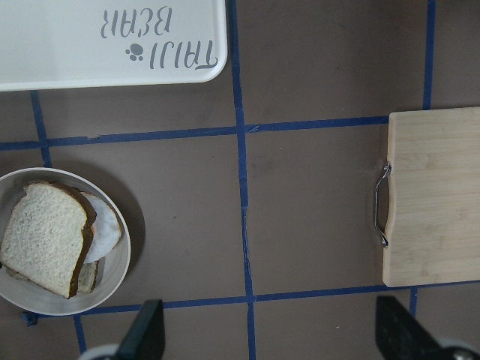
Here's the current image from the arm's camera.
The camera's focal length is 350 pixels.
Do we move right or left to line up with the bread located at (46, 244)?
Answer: left
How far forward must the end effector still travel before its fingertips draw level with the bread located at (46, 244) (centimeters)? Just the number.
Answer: 25.2
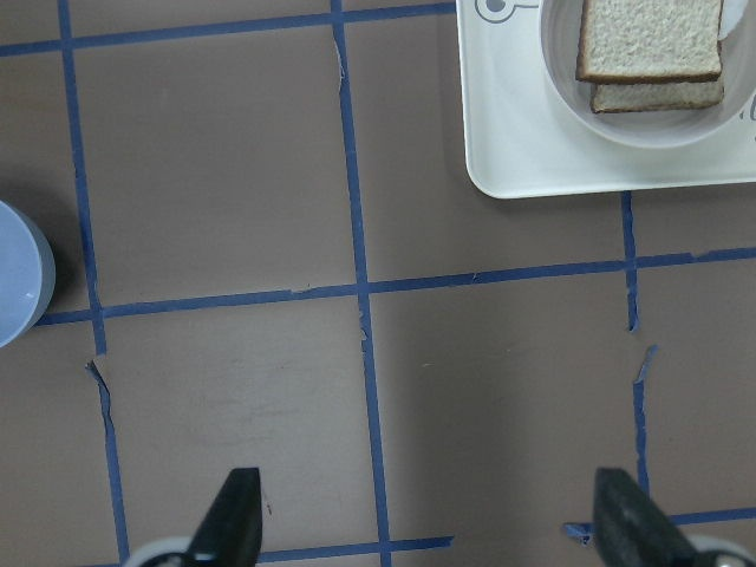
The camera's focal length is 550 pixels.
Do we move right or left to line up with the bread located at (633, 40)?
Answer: right
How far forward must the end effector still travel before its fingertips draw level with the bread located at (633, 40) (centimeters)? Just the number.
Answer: 31.0
